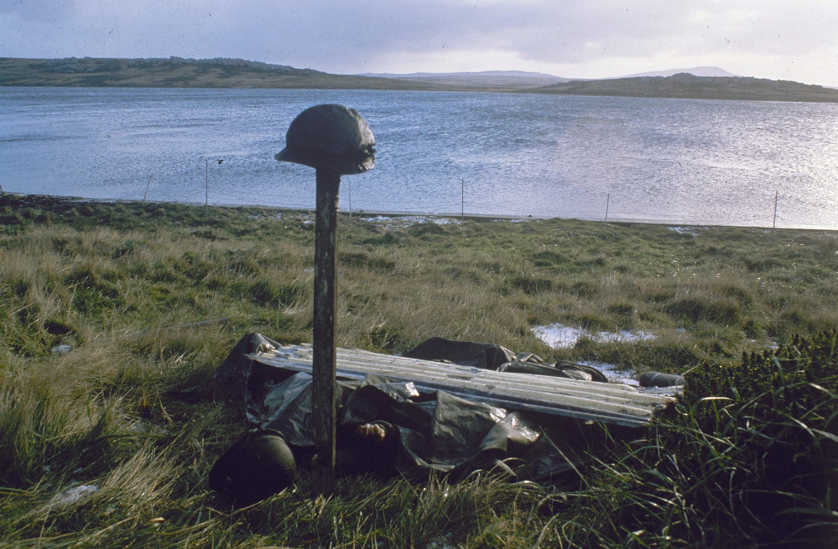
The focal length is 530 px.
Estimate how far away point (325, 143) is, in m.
2.06
